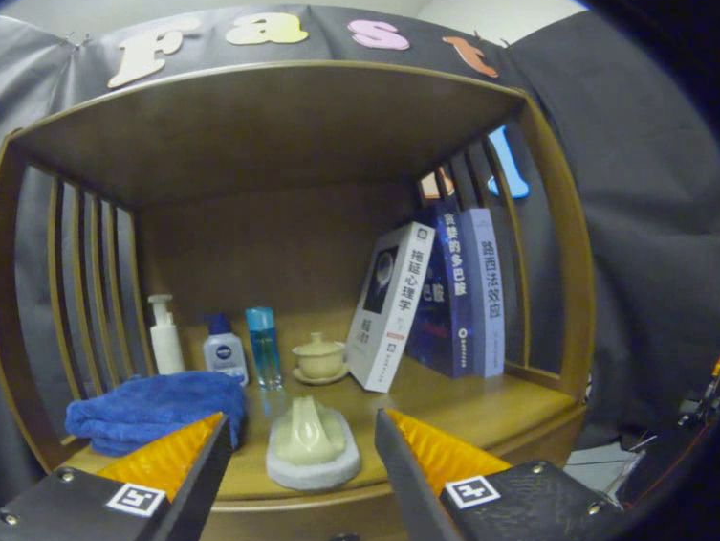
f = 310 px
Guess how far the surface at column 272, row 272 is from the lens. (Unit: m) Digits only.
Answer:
0.527
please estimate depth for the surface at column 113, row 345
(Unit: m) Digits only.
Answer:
0.317
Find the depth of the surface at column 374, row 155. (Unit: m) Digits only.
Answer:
0.437
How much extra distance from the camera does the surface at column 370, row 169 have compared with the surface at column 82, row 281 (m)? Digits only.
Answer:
0.228
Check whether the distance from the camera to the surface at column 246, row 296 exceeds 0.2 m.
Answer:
yep
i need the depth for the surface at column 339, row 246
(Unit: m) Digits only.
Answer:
0.560
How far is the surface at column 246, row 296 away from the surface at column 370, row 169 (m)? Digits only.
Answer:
0.324
